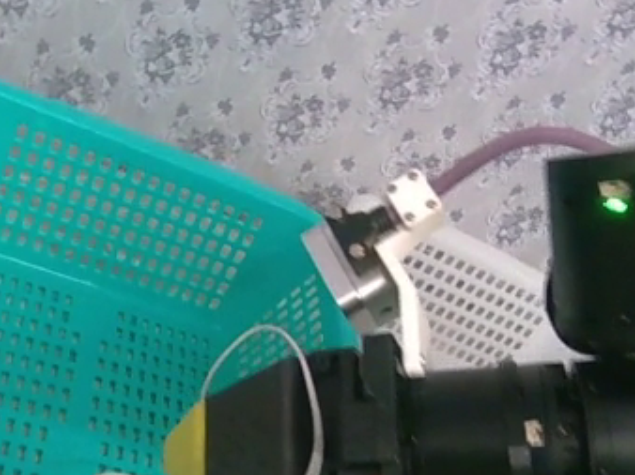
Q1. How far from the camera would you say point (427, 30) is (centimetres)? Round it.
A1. Looks like 58 centimetres.

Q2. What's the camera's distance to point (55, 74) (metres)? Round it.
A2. Its depth is about 0.58 metres.

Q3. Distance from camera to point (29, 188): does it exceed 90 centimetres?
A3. no

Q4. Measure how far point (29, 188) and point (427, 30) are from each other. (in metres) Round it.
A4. Roughly 0.31 metres.

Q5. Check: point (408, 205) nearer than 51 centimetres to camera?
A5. yes

